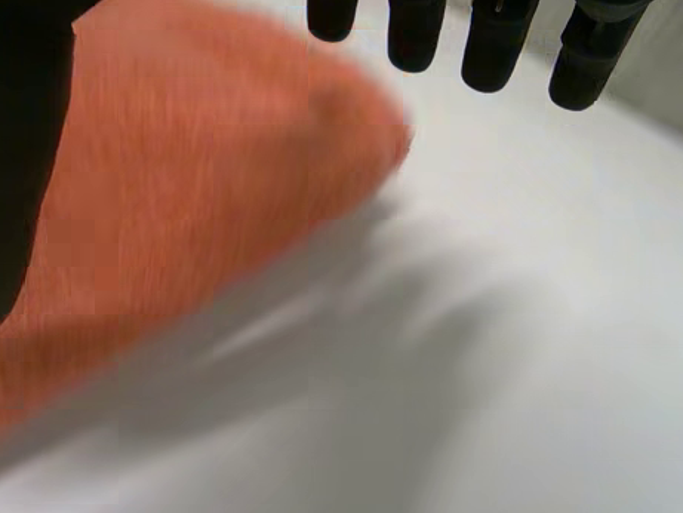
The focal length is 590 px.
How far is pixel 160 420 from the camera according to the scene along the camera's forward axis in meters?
0.159

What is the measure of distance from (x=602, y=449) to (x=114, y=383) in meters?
0.163

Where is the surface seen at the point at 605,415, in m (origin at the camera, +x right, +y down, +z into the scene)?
(0.097, 0.059, 0.217)

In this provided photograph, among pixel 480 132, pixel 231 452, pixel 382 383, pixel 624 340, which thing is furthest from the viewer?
pixel 480 132

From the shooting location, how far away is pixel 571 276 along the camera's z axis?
285 mm

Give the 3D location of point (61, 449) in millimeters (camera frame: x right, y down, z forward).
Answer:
(-73, 50, 144)

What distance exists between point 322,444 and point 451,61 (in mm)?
401

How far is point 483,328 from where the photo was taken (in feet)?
0.764

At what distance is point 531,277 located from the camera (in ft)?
0.893

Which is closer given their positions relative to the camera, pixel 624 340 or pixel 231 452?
pixel 231 452

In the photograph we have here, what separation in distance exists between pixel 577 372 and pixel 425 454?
8.6 cm

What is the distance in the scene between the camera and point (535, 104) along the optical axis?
48.0cm

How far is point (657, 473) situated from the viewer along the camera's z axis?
0.203 m

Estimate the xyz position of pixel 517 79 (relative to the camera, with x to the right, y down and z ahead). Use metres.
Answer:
(0.151, -0.152, 0.520)

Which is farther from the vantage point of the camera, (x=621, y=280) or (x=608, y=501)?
(x=621, y=280)

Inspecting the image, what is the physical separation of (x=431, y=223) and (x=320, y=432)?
0.137m

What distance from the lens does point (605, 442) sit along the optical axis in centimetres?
20.6

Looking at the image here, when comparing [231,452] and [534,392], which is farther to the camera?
[534,392]

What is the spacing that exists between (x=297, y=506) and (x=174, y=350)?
62 mm

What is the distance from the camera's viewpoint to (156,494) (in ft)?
0.461

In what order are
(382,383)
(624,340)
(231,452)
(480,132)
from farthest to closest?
(480,132) > (624,340) > (382,383) > (231,452)

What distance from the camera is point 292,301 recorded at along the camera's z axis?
210 millimetres
